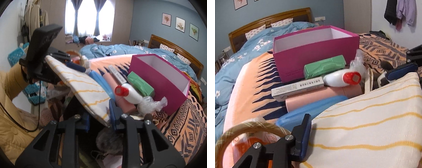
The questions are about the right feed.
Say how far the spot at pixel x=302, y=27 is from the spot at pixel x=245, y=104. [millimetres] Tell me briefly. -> It comes to 1651 millimeters.
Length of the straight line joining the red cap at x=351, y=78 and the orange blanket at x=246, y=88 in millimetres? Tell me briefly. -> Approximately 374 millimeters.
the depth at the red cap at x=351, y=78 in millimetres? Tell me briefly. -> Its depth is about 178 millimeters.
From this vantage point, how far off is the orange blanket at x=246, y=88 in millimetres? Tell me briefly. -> The orange blanket at x=246, y=88 sits about 350 millimeters away.
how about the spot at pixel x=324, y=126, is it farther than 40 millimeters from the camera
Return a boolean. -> true
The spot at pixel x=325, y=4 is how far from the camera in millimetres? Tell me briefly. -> Roughly 1994 millimeters from the viewpoint.
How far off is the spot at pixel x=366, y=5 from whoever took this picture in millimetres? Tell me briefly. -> Maybe 1518 millimeters.
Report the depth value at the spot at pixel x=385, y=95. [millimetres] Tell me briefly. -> The depth is 83 millimeters.
